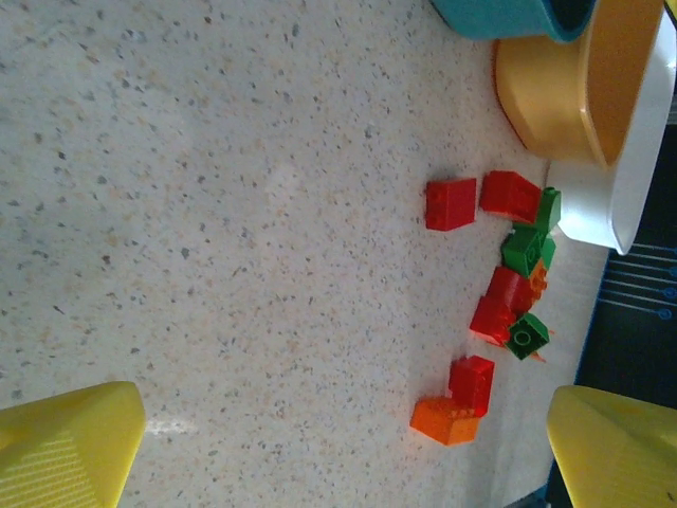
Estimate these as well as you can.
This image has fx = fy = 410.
Vertical direction only, in the image: which way is the small red plastic brick @ (450, 200) from the orange brick @ (450, 423), up or down?
Answer:
Up
is a 20 millimeters opening between the fingers wide enough for the green brick @ (530, 336)? Yes or no?
Answer:
No
quick one: in the image, would the orange brick @ (450, 423) go down or up to get to the green brick @ (530, 336)?
Answer:
Up
Picture-wise, does getting the small red plastic brick @ (450, 200) to the red lego @ (471, 375) require moving it down or up?
Answer:
Down
